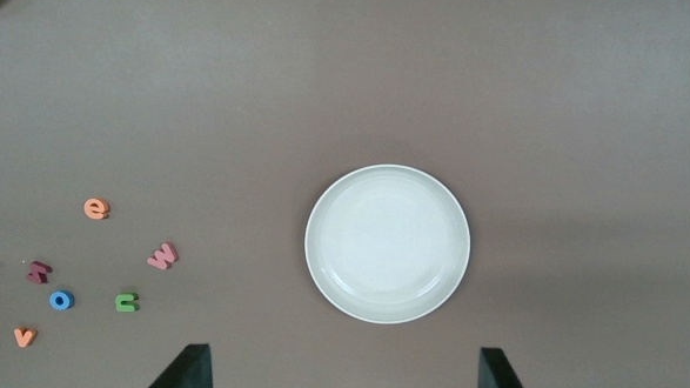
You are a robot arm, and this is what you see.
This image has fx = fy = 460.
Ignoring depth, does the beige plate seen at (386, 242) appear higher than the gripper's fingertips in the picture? Yes
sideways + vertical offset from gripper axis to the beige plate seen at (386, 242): 2.3 centimeters right and 5.0 centimeters down
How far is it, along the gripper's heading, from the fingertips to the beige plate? Approximately 40.0 centimeters
